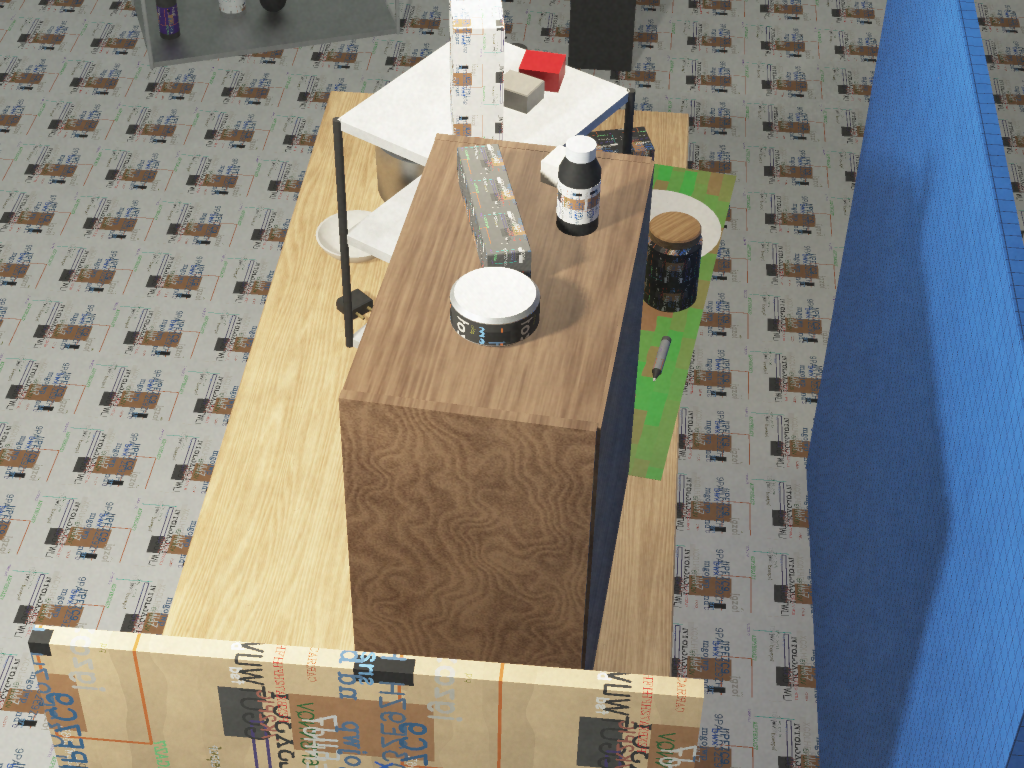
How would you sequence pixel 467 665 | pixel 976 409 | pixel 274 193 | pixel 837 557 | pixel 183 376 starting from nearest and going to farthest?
pixel 467 665
pixel 976 409
pixel 837 557
pixel 183 376
pixel 274 193

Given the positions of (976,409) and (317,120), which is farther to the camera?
(317,120)

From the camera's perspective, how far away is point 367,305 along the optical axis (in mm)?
2427

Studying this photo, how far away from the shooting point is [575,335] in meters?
1.692

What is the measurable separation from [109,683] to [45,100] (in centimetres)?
285.3

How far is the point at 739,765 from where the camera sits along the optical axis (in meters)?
2.804

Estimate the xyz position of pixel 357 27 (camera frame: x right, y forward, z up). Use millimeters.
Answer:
(-382, 4435, 882)

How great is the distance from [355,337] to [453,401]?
777 mm

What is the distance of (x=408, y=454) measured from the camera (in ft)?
5.417

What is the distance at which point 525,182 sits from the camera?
187.7 cm

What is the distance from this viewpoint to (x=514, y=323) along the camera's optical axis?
5.441 ft

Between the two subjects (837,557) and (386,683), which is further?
(837,557)

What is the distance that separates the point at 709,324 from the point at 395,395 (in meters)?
2.058

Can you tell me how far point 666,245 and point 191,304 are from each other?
5.003ft

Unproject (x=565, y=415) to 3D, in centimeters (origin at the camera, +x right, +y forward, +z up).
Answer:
(4.8, 160.8, -2.8)

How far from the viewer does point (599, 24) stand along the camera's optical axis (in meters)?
4.246

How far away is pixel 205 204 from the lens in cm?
389.3

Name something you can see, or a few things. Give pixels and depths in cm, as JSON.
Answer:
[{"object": "plug", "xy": [358, 304], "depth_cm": 241.8}, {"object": "jar", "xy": [673, 262], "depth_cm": 238.4}]
